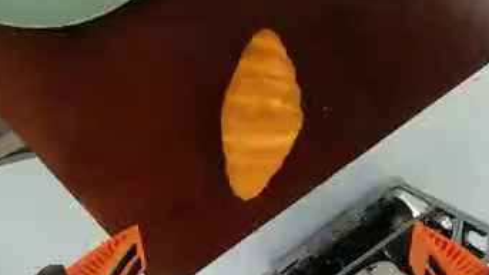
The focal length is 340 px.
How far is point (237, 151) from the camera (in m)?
0.29
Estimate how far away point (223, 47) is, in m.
0.30
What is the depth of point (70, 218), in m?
1.03
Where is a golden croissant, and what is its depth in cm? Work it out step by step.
Pixel: (261, 103)
Edge pixels: (261, 30), (261, 190)
Size in the image = 190 - 30 = 160 px
True size ≈ 13.5 cm
Distance = focal length · true size / size in the image = 340 · 13.5 / 160 = 28.7 cm
